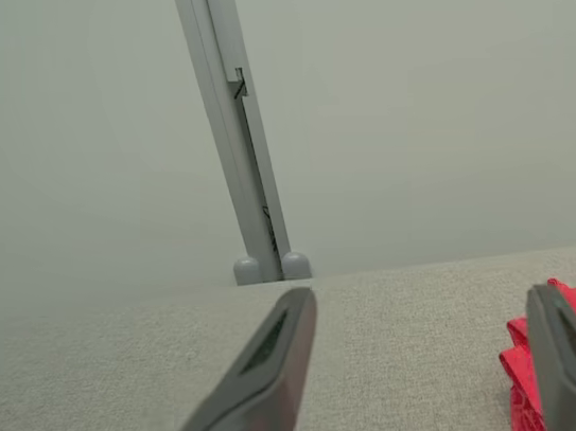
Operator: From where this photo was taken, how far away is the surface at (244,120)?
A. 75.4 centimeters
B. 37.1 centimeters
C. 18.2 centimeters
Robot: A
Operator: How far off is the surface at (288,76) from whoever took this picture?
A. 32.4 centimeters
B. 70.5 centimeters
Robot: B
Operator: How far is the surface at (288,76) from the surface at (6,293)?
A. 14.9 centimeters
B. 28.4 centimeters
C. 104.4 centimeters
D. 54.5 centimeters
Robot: D
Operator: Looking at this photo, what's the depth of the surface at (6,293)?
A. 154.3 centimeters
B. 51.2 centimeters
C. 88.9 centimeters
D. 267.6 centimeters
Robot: C
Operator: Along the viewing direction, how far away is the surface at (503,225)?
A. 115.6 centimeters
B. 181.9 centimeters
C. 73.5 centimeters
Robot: C
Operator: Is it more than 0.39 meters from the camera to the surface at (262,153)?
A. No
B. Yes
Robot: B
